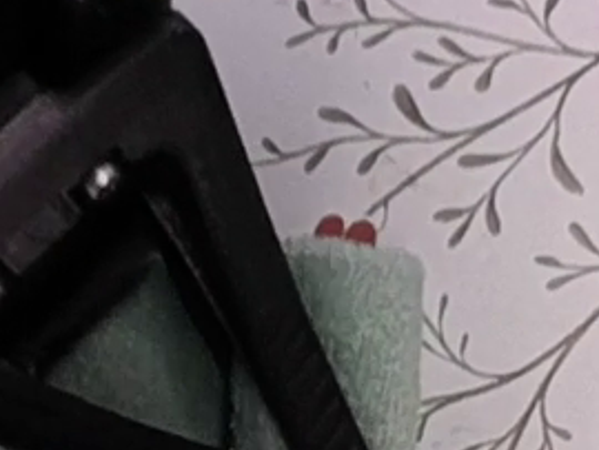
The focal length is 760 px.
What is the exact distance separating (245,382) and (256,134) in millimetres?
63

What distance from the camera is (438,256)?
5.58 inches

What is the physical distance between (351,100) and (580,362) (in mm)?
70

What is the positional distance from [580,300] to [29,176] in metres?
0.10

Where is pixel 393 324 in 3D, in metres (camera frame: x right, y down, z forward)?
(0.015, 0.016, 0.117)

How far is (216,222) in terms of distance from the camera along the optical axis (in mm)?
104

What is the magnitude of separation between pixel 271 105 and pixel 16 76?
0.07 meters

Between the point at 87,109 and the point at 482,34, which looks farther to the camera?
the point at 482,34

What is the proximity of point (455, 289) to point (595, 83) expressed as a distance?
52 mm

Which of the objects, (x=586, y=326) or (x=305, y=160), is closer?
(x=586, y=326)

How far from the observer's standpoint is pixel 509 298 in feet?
0.45

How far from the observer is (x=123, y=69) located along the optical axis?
98mm

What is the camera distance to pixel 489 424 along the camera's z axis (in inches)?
5.10

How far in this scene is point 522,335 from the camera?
0.13m

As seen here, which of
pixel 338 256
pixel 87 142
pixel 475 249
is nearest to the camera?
pixel 87 142

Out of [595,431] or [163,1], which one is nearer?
[163,1]

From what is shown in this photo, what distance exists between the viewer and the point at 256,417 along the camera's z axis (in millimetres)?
111

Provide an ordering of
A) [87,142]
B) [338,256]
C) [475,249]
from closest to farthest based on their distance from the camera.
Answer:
[87,142] → [338,256] → [475,249]

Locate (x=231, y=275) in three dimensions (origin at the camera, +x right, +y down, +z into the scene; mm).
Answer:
(-9, 7, 105)

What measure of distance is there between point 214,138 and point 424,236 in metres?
0.06

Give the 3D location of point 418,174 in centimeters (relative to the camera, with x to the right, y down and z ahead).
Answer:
(2.3, -1.0, 14.8)

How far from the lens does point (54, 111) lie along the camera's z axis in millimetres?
94

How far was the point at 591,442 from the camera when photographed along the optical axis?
0.12 meters
